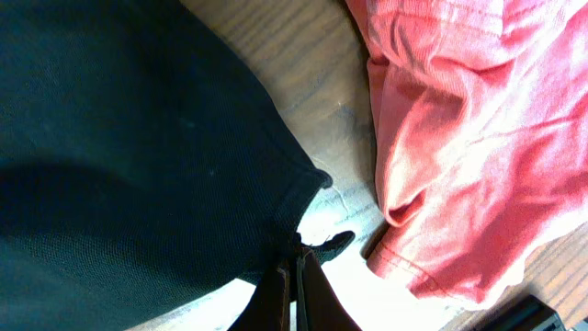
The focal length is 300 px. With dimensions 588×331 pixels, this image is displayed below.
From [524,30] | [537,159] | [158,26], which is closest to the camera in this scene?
[524,30]

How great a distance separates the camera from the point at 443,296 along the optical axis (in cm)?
19.0

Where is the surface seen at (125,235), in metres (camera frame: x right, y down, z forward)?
(-0.077, 0.033, 0.137)

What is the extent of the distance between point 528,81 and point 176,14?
0.189 meters

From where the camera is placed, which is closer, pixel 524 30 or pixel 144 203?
pixel 524 30

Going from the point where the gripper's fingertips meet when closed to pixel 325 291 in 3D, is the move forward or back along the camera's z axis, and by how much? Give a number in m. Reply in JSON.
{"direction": "back", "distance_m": 0.029}

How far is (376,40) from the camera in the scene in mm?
137

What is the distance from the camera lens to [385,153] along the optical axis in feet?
0.509

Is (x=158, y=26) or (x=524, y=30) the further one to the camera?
(x=158, y=26)

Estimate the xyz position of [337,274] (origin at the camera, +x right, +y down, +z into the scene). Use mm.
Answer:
(30, 71, 193)

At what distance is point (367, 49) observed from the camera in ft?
0.502

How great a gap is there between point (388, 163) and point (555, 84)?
0.339 feet

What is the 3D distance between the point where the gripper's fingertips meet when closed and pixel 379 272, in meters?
0.115

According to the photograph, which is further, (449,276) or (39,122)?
(449,276)

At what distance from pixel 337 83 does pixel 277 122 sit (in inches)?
1.62

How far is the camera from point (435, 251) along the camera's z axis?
0.630 ft

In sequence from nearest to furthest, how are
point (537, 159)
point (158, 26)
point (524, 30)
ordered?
point (524, 30) → point (158, 26) → point (537, 159)

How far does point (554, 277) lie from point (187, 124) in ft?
0.939

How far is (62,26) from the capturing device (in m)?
0.128

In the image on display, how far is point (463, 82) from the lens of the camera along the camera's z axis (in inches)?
4.75

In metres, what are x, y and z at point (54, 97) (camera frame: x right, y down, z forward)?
(-0.107, -0.030, 0.134)

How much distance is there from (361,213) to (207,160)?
99 mm

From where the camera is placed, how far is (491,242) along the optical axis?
18.1cm

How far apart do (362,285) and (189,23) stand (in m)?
0.185

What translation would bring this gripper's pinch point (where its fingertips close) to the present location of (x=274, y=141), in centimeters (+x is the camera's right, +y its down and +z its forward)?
(-0.8, -4.6, 5.5)

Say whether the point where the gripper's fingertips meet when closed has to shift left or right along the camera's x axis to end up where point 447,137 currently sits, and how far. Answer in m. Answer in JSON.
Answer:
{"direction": "right", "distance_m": 0.072}

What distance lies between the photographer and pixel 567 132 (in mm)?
164
